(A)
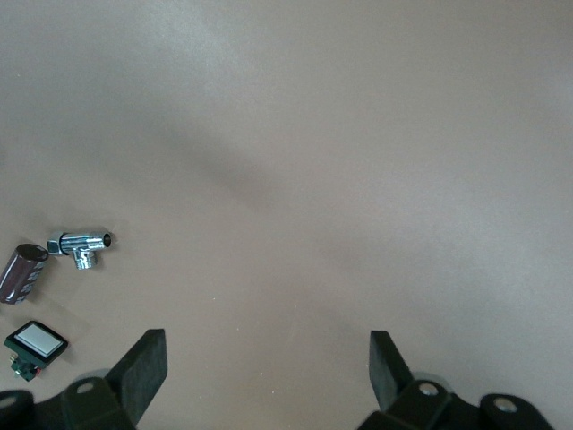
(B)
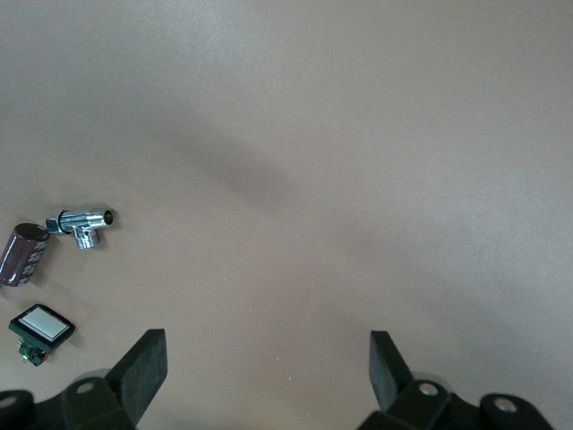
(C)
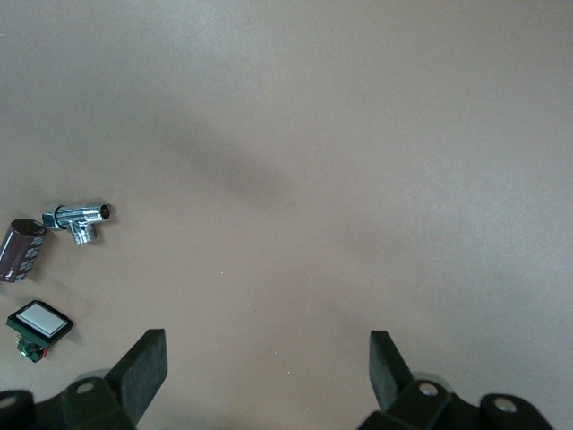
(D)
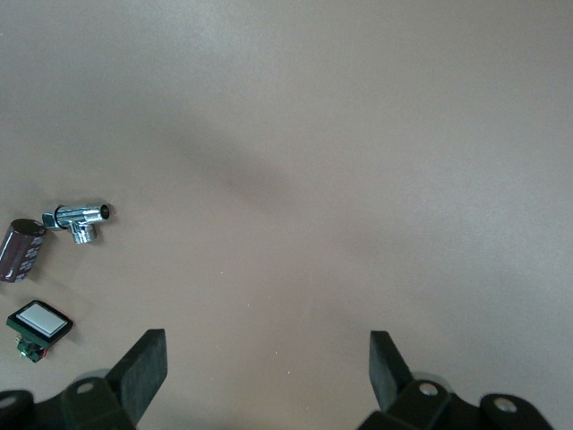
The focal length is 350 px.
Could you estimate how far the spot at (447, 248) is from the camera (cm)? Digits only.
31.4
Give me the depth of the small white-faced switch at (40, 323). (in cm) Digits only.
35.5
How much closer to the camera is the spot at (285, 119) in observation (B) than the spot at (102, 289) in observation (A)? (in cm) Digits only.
7.4
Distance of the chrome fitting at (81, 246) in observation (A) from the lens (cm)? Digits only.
35.2
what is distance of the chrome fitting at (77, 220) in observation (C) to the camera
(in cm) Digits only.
32.7
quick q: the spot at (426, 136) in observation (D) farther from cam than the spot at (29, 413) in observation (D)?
yep
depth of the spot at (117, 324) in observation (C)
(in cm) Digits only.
37.1
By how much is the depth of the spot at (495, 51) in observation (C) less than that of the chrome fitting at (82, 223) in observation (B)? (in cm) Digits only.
5.3
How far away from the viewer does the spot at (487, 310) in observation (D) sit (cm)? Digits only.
32.3
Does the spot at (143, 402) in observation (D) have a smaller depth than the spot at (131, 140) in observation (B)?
yep
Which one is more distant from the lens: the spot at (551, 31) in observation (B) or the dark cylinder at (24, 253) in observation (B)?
dark cylinder at (24, 253) in observation (B)
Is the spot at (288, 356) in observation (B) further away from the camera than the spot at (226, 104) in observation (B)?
yep
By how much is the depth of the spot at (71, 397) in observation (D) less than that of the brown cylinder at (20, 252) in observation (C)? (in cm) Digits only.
23.8
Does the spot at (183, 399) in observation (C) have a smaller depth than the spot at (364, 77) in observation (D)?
nope
